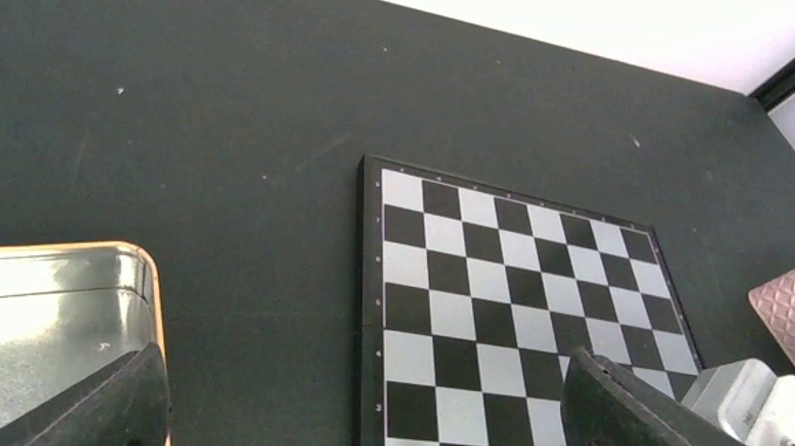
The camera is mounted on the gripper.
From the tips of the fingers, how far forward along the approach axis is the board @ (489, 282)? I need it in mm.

Roughly 246 mm.

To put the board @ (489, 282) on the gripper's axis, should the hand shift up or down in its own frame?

It's down in the gripper's frame.

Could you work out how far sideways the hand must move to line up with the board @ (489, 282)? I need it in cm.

Should be 8.4 cm right.

